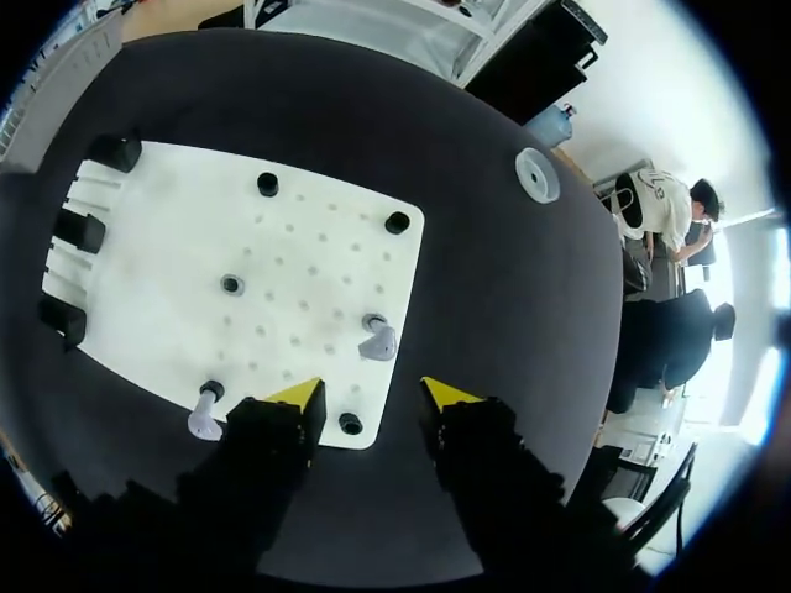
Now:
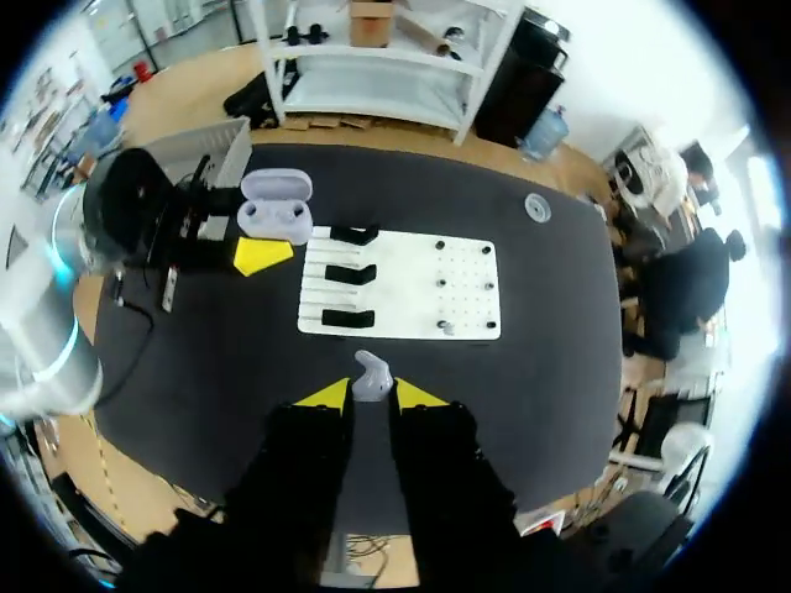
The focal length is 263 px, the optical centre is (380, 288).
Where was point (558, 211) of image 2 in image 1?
[567, 193]
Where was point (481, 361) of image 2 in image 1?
[321, 475]
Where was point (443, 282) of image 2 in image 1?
[239, 277]
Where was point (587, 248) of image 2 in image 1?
[597, 272]
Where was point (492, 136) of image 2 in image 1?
hidden
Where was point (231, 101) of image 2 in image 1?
[209, 22]
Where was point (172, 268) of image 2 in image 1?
out of view
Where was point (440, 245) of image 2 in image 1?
[267, 178]
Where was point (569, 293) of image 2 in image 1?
[558, 347]
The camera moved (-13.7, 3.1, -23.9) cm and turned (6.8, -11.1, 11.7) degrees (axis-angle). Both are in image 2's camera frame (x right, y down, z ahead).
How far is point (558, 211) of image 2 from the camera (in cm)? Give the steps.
In image 1: (567, 193)
Lens distortion: too large to triangulate
Depth ≈ 45.4 cm
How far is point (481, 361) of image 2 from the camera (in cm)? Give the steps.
In image 1: (321, 475)
Lens distortion: too large to triangulate
Depth ≈ 36.2 cm
